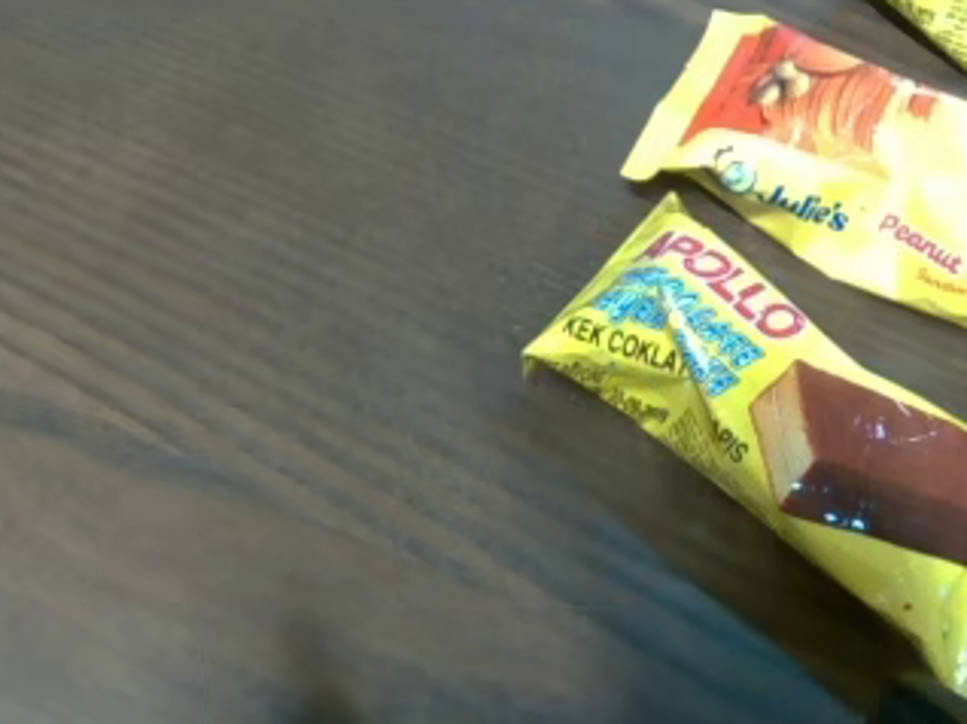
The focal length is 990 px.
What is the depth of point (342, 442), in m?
0.212
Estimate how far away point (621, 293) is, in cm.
19.8
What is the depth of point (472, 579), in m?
0.196
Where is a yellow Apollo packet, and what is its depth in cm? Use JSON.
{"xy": [883, 488], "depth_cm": 18.2}
